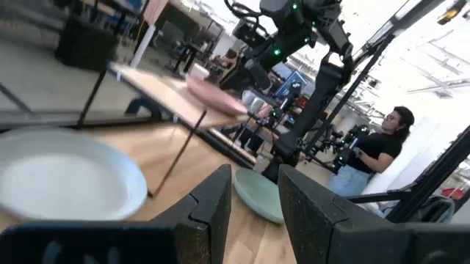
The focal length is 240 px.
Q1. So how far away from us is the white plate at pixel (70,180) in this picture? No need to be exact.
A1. Maybe 13 inches.

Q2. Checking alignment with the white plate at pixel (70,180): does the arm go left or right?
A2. Pretty sure it's left.

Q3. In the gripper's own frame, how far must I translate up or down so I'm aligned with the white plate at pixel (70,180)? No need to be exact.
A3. Go 5 inches down.

